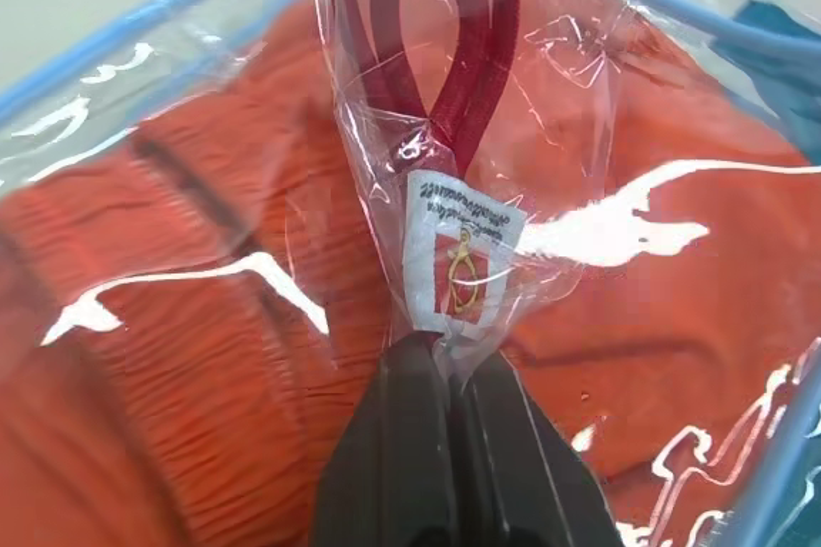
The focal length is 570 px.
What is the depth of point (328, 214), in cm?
11.2
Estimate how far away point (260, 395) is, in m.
0.097
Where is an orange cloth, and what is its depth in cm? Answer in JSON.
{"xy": [238, 400], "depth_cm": 9.7}
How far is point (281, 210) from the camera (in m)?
0.112
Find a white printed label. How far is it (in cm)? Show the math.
Position in the image: (463, 234)
Edges: (445, 332), (468, 189)
Size in the image = √((468 − 445)² + (332 − 189)²) = 145 px
True size ≈ 2.3 cm
Depth = focal length × true size ÷ size in the image = 570 × 2.3 ÷ 145 = 9.0 cm
